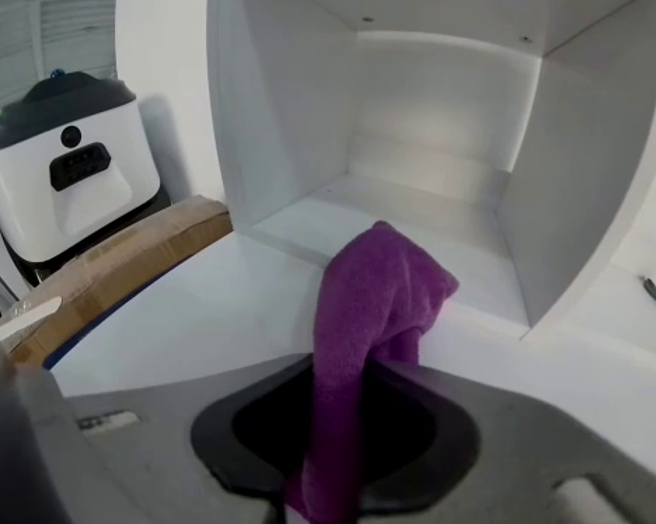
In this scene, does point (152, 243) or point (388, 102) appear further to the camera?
point (152, 243)

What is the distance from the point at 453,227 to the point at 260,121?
0.738ft

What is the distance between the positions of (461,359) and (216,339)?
156 millimetres

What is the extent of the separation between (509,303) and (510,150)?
231 millimetres

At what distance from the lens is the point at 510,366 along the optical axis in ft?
0.345

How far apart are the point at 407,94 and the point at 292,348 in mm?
341

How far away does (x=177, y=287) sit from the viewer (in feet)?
0.507

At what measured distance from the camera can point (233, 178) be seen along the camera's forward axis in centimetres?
17.1

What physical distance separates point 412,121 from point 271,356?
33.5cm

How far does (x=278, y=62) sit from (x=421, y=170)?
0.792ft

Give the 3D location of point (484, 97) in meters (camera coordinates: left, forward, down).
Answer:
(-0.204, 0.190, -0.217)

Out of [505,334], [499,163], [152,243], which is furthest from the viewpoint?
[152,243]

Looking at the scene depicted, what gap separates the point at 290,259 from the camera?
0.606 ft

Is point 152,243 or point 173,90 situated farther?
point 173,90

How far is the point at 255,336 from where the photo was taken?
128mm

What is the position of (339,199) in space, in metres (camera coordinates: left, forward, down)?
(-0.014, 0.256, -0.078)

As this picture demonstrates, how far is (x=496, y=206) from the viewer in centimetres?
25.2

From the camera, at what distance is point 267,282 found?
0.539 ft

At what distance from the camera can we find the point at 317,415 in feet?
0.288

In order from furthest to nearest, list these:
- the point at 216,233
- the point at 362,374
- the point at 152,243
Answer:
the point at 216,233 > the point at 152,243 > the point at 362,374

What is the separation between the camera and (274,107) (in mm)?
162

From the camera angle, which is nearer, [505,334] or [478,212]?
[505,334]

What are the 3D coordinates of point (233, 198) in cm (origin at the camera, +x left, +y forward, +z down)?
(8.9, 18.5, -5.8)
